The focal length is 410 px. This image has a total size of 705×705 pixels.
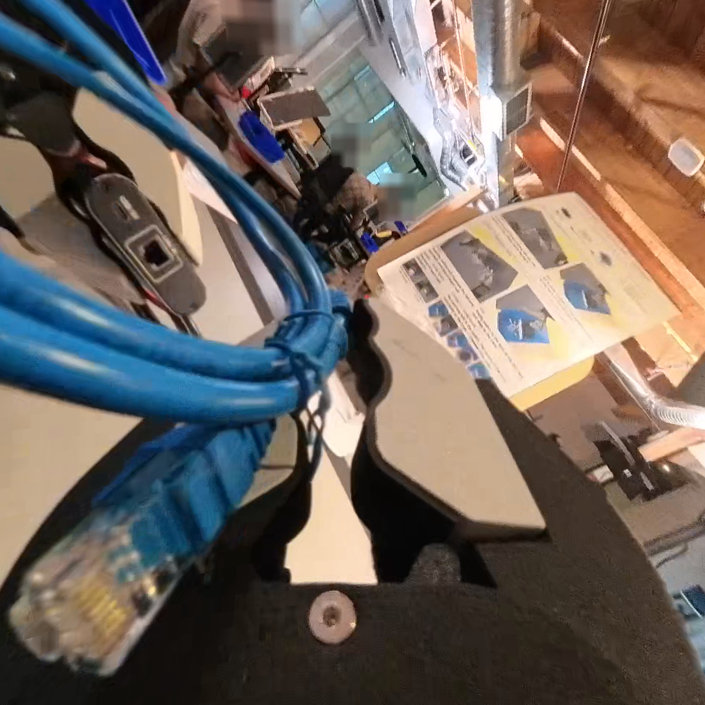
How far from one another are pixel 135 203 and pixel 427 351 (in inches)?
6.15

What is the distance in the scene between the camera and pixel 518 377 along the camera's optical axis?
59.7cm

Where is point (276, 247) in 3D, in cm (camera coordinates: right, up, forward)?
(-2.7, 3.8, 14.0)

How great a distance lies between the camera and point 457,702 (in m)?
0.04

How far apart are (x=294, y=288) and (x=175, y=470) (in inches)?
2.99

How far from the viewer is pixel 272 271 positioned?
138 millimetres

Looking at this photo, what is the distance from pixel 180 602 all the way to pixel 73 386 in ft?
0.10

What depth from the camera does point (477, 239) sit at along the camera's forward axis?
0.67 m

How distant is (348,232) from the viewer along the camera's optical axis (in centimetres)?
431.5

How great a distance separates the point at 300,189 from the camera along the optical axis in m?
4.30

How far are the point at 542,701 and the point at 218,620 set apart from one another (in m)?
0.04

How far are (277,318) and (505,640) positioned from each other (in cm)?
62.4

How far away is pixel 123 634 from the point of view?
49 mm

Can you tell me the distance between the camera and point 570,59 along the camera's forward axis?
13.350ft

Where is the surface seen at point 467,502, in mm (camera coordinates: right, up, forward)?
(19, -25, 69)

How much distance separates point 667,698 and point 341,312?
0.316 ft

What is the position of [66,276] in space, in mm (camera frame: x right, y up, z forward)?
(-242, 65, 332)

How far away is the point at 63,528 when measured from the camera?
6.4 centimetres
